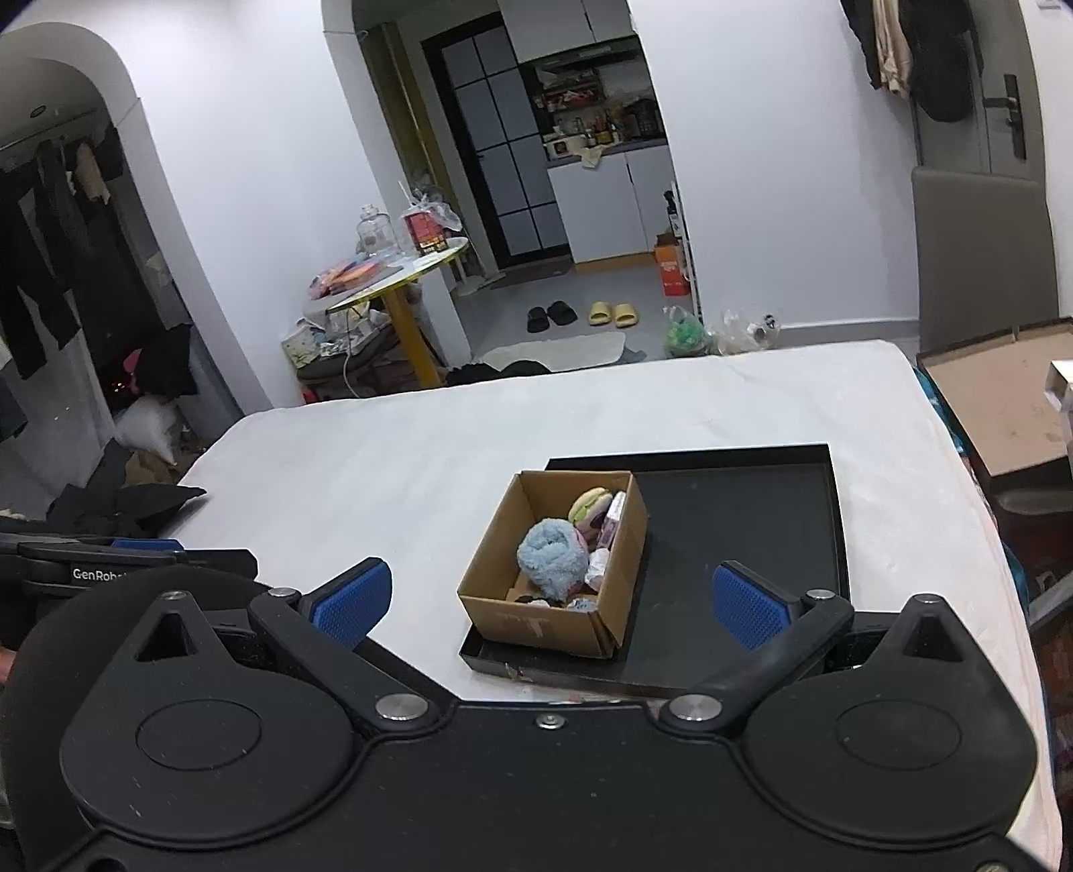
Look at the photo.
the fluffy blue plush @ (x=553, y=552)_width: 8.8 cm
